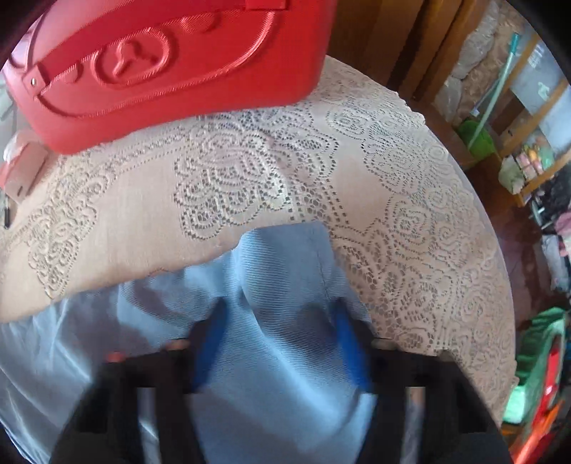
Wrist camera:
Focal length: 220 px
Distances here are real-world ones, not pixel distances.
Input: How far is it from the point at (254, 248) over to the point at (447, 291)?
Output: 15.9 centimeters
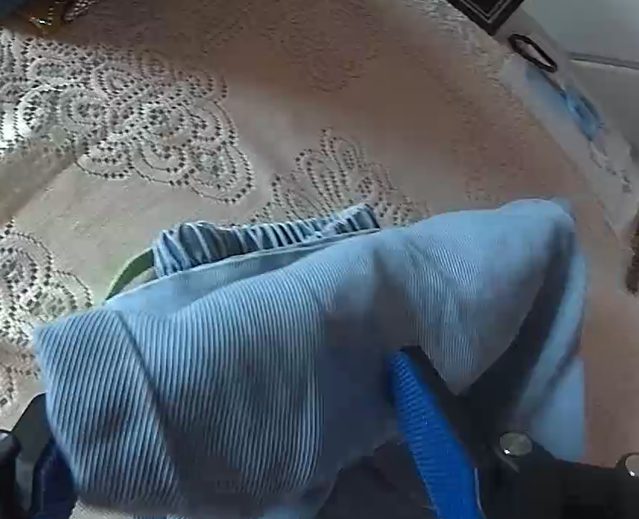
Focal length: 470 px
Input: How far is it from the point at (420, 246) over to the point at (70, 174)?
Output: 17.1 centimeters
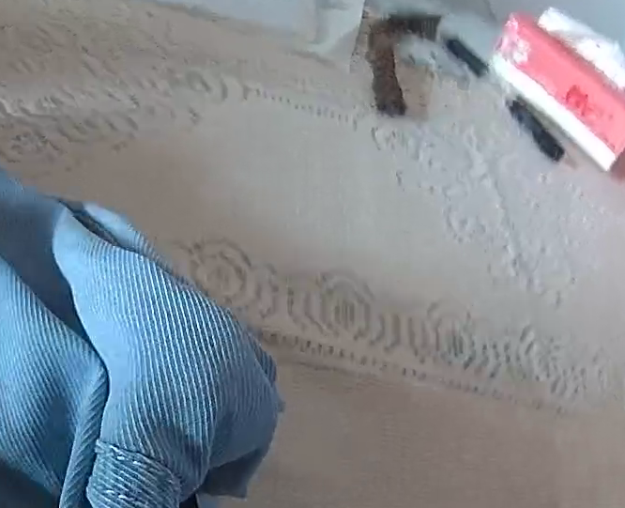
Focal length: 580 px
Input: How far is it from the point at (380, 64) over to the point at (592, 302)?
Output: 16.9 centimeters
